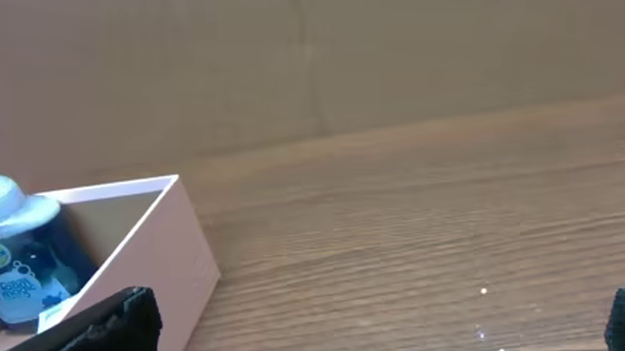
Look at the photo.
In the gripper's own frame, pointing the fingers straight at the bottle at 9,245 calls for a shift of 27.6 cm to the left and 14.5 cm down.
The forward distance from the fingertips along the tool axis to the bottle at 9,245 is 21.3 cm.
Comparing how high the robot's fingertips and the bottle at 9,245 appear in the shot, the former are lower.
